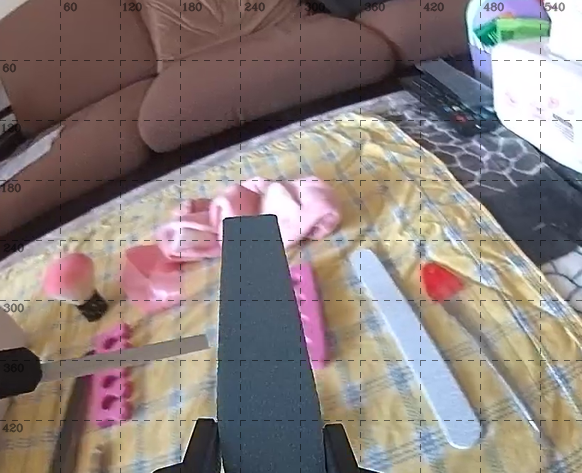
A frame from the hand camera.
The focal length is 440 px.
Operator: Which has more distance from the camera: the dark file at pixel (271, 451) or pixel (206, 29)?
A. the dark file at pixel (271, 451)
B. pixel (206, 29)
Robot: B. pixel (206, 29)
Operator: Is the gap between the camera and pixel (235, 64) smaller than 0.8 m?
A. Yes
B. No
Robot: B. No
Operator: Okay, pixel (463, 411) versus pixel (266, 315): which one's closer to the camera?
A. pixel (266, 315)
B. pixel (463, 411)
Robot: A. pixel (266, 315)
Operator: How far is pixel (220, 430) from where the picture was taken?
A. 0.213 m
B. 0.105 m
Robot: B. 0.105 m
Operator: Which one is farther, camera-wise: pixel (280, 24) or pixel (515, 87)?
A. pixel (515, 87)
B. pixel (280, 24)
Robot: B. pixel (280, 24)
